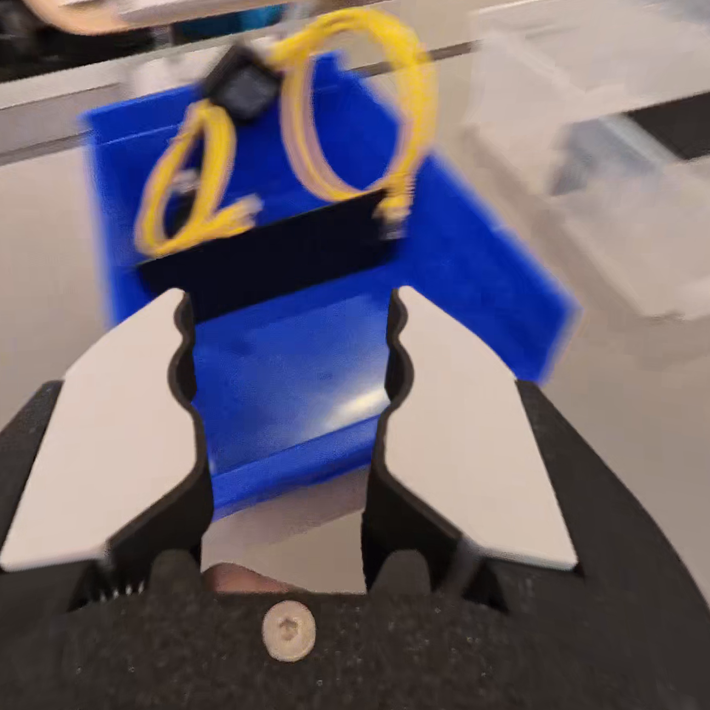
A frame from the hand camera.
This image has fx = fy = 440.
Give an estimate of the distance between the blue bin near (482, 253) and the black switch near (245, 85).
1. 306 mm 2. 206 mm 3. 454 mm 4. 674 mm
2. 206 mm
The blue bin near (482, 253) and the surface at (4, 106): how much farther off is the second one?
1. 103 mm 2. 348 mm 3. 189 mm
3. 189 mm
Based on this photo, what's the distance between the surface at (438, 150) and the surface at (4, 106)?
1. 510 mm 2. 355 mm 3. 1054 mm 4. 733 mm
1. 510 mm
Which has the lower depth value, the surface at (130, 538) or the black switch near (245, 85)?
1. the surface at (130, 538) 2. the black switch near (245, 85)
1. the surface at (130, 538)
